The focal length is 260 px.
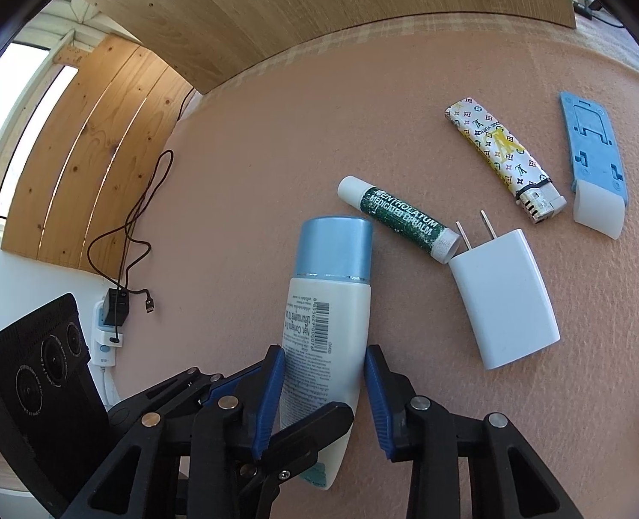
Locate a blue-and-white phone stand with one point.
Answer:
(594, 158)

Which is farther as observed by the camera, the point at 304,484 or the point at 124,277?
the point at 124,277

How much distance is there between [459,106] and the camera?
116 millimetres

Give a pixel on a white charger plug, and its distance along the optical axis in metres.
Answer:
(503, 296), 0.079 metres

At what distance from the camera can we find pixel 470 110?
112 mm

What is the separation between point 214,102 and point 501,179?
1.308 feet

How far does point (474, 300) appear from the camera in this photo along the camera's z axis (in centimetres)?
8.6

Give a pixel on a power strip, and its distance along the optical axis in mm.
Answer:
(107,321), 324 mm

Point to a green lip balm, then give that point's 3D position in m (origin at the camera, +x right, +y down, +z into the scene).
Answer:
(401, 218), at (0.038, -0.019, 0.118)

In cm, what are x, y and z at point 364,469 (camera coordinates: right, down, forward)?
(2.4, 11.2, 10.8)

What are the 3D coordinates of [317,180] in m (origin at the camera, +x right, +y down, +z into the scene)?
(-0.001, -0.053, 0.172)

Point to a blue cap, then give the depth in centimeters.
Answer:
[334,249], 11.4 centimeters

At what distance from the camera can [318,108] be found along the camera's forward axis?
0.635 feet

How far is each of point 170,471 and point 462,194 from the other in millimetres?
166

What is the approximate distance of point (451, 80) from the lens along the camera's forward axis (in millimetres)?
134

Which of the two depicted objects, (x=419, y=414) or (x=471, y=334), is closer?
(x=419, y=414)

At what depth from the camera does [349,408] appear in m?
0.096

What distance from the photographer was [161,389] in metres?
0.130

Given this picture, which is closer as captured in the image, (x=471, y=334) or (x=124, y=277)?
(x=471, y=334)

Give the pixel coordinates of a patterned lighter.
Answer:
(503, 157)

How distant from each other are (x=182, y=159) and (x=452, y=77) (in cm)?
35.3

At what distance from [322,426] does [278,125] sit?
23.0cm

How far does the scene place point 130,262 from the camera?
0.360 metres
